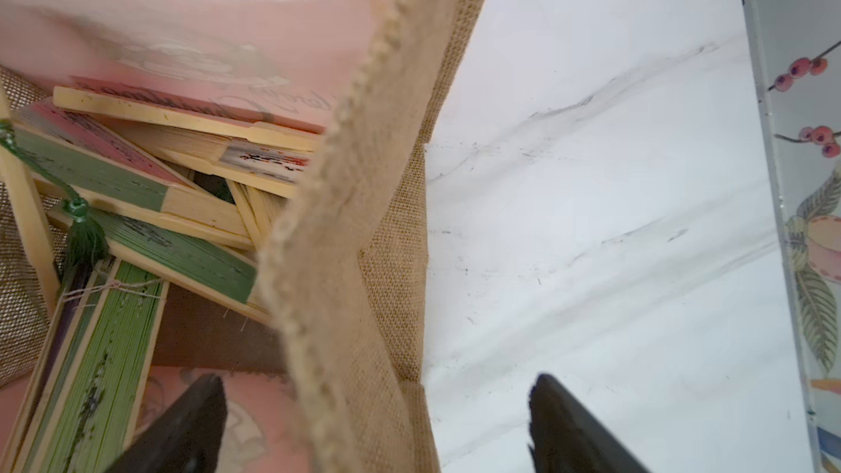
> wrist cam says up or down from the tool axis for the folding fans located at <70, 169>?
Up.
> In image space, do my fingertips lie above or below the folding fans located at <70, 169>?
Below.
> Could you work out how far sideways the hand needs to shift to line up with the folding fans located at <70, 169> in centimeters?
14.3 centimeters left.
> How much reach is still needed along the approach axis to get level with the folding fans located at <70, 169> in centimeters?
Around 10.0 centimeters.
